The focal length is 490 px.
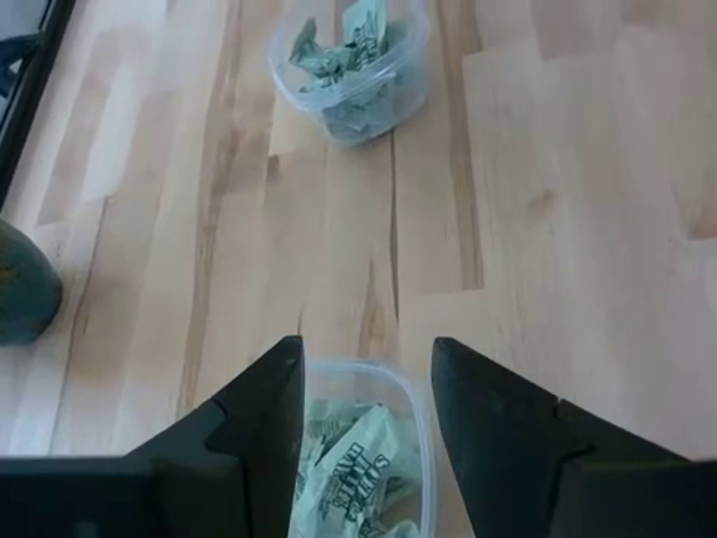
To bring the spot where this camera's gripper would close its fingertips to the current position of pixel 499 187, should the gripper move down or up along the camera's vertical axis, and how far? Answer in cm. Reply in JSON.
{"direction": "up", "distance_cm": 6.3}

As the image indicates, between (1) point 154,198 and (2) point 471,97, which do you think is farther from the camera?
(1) point 154,198

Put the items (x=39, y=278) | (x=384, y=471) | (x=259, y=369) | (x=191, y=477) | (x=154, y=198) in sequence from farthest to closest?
(x=154, y=198) → (x=39, y=278) → (x=384, y=471) → (x=259, y=369) → (x=191, y=477)

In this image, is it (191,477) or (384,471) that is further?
(384,471)

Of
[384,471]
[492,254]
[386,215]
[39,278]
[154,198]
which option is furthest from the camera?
[154,198]

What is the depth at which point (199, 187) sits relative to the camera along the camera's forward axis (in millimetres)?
332

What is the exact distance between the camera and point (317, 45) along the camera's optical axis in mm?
279

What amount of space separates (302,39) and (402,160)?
9.1 centimetres

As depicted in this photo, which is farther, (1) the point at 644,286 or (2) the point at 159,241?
(2) the point at 159,241

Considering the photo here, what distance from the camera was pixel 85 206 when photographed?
36.5 cm

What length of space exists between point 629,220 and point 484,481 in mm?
192

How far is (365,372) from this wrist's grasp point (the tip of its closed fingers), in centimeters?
13.5

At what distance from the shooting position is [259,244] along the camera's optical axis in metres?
0.295

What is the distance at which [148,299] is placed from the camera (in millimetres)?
306

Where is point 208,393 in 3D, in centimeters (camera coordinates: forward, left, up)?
(26.4, 8.4, -7.0)

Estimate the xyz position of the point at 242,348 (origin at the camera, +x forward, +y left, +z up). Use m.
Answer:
(0.268, 0.066, -0.045)

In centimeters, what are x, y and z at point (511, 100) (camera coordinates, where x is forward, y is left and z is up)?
(27.9, -8.6, 9.5)

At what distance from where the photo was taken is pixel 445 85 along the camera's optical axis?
29.8 cm

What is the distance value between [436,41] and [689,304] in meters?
0.212

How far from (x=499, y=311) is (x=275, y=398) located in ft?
0.578

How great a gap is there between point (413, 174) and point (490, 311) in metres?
0.093

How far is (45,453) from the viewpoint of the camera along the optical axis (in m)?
0.282

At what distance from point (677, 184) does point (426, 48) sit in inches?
6.63

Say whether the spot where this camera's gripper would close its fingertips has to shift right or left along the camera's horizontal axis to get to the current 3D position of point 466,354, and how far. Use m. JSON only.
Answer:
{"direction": "right", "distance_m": 0.019}

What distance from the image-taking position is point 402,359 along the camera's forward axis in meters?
0.237

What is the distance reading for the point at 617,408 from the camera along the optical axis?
20.1 centimetres

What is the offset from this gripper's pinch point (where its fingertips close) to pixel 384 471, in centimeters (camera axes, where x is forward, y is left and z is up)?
(6.3, -0.7, -5.2)
